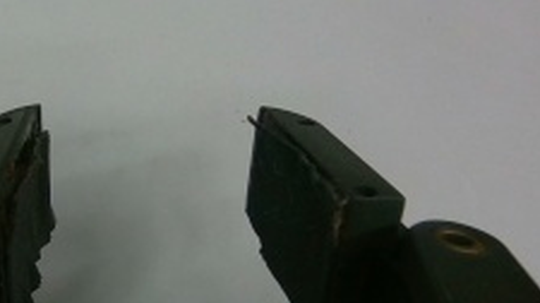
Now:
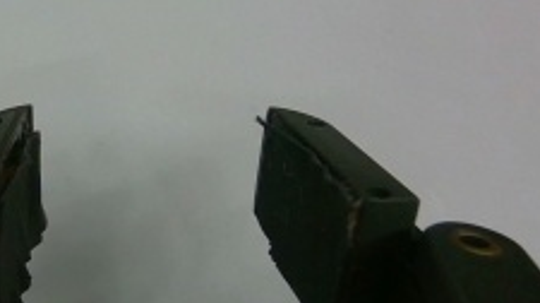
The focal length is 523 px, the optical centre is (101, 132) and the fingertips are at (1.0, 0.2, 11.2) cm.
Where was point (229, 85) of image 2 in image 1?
[240, 73]
